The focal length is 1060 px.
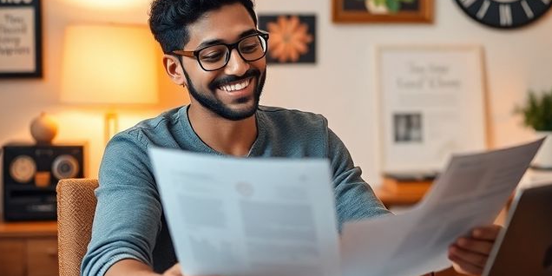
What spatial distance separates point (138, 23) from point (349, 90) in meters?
0.89

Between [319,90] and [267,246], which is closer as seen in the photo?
[267,246]

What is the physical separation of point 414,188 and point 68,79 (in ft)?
4.47

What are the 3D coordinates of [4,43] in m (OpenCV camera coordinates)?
(-1.05, -0.37, 4.17)

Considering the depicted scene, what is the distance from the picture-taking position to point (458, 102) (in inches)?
172

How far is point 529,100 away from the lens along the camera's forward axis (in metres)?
4.37

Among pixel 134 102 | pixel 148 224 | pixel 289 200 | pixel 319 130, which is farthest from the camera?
pixel 134 102

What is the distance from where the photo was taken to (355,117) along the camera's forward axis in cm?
433

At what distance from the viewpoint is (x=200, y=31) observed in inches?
85.9

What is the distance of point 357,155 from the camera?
4.33m

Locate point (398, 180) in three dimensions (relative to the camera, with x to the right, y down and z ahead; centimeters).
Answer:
(47, 16, 406)

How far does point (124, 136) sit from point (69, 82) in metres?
1.84

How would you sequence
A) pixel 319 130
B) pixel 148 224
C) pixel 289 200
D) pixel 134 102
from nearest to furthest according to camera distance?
pixel 289 200 → pixel 148 224 → pixel 319 130 → pixel 134 102

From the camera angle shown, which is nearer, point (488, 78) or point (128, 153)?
point (128, 153)

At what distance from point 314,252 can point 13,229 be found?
2.56m

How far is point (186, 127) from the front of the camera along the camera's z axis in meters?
2.27

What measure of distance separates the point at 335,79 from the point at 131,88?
87 cm

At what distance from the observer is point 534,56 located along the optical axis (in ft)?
14.4

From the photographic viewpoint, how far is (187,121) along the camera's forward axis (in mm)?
2276

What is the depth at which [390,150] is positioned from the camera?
4.33 m

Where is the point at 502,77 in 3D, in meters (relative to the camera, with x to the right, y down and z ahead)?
(0.94, -0.25, 4.38)

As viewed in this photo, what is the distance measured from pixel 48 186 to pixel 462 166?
275 cm

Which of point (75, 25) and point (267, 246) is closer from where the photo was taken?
point (267, 246)
